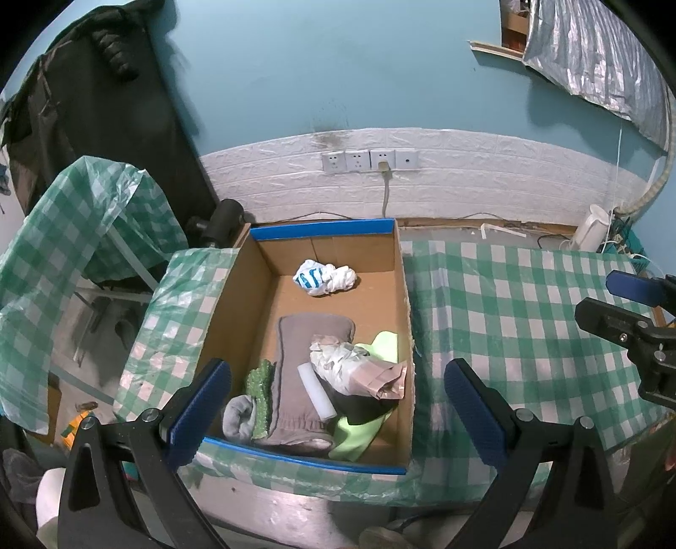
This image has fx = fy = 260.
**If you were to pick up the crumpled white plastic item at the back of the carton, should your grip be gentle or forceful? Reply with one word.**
Gentle

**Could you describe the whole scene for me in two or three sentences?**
An open cardboard box with blue tape along its edges sits on a green and white checked covering, holding fabric items and some crumpled packaging. Dark gripper parts show at the lower edge and on the right. Behind the box is a wall that is blue above and white brick-patterned below, with power sockets on it and a large black bag leaning at the left.

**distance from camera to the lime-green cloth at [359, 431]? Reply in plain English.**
The lime-green cloth at [359, 431] sits 27.3cm from the camera.

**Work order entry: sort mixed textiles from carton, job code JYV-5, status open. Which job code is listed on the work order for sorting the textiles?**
The job code listed is JYV-5.

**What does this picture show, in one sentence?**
It shows a cardboard box of assorted cloths and crumpled wrappers on a checked table covering, with dark gripper jaws in the foreground.

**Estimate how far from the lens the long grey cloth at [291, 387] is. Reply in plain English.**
From where the picture was taken, the long grey cloth at [291, 387] is about 28.7cm away.

